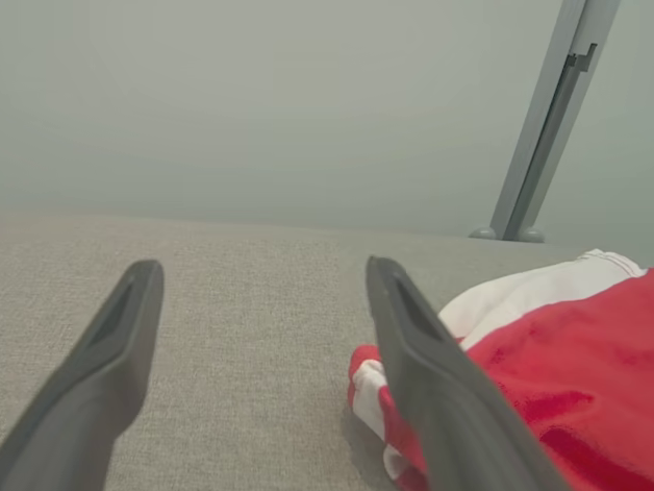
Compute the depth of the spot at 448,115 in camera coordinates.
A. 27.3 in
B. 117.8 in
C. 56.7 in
A

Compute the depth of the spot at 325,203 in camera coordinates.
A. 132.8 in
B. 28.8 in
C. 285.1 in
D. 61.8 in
B

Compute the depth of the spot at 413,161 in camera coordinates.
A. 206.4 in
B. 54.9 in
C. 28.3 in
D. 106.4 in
C

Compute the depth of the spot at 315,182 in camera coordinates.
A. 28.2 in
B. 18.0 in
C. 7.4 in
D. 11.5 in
A

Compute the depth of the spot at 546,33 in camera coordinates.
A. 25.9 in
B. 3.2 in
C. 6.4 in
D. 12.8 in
A

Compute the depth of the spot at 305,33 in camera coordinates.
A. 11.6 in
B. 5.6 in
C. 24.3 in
C

